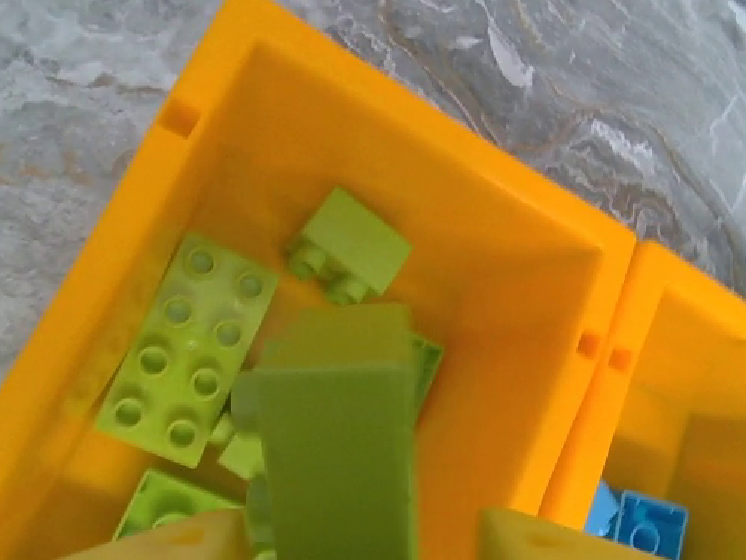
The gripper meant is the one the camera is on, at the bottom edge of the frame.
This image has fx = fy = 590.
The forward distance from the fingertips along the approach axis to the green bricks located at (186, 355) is 8.1 centimeters.
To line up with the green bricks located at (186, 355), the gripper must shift left.
